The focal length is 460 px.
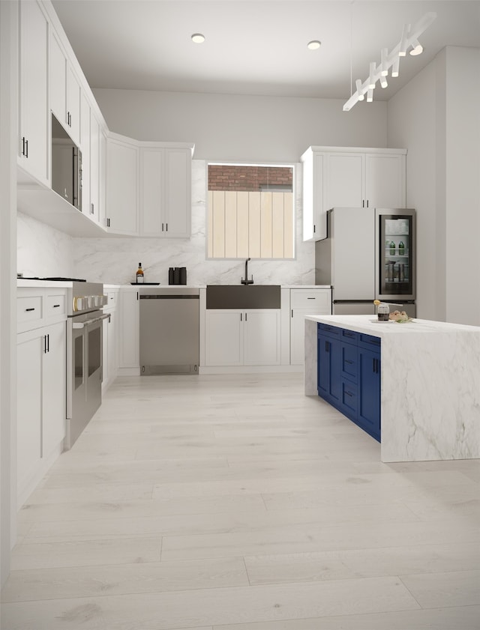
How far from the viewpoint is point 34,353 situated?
6.73ft

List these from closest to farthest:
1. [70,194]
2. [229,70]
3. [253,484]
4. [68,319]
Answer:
1. [253,484]
2. [68,319]
3. [70,194]
4. [229,70]

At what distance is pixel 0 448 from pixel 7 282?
512 millimetres

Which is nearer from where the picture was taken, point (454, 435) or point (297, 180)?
point (454, 435)

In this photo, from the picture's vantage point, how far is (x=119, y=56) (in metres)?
4.62

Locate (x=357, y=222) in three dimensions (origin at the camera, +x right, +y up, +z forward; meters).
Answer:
(1.29, 1.02, 5.07)

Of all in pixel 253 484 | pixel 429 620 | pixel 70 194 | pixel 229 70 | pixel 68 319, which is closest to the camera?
pixel 429 620

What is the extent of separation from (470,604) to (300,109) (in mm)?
5510

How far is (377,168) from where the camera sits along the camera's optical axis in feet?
17.6

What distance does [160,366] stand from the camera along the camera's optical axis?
16.6ft

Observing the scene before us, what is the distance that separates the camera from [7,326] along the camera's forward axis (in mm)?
1462

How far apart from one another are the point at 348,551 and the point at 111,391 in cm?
308

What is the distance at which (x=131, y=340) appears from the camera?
497cm

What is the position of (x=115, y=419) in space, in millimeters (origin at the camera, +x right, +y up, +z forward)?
(-877, -742, 3260)

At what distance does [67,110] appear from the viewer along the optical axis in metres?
3.33

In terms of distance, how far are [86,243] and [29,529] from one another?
4.12 meters

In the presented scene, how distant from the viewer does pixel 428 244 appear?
194 inches

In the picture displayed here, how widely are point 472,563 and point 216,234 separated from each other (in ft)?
15.4

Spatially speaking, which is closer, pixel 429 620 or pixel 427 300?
pixel 429 620

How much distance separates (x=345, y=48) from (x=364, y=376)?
337 cm

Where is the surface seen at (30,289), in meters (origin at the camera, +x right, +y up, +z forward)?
(-0.90, 0.11, 1.98)

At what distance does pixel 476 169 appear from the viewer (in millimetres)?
4531

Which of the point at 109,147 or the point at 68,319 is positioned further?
the point at 109,147
